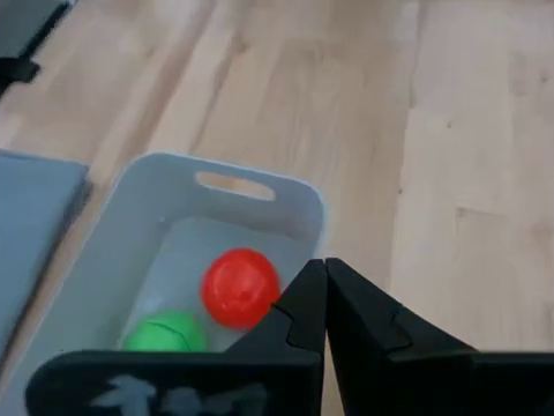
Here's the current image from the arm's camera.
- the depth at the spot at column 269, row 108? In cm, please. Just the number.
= 37.0
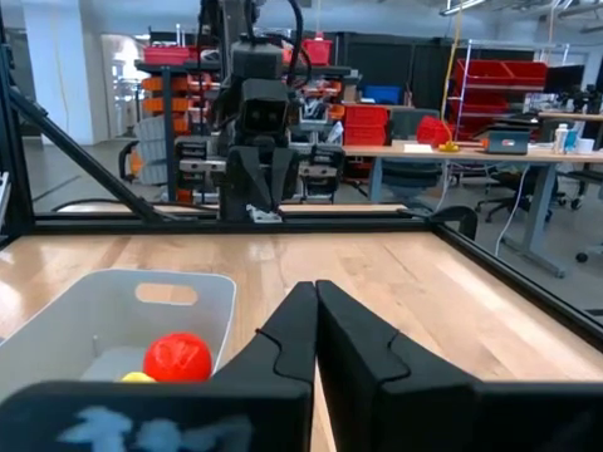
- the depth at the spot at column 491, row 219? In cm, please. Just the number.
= 367.4
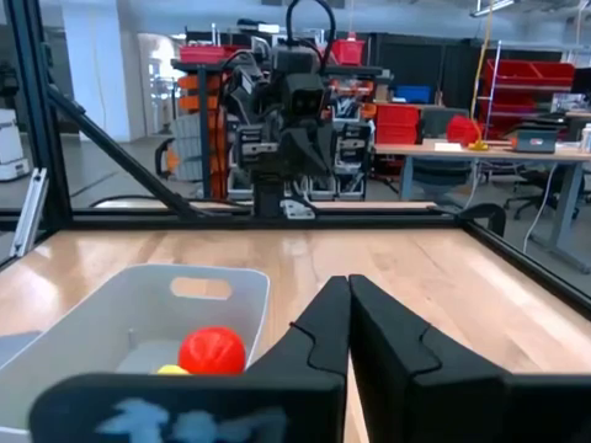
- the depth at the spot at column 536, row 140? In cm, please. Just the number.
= 232.5
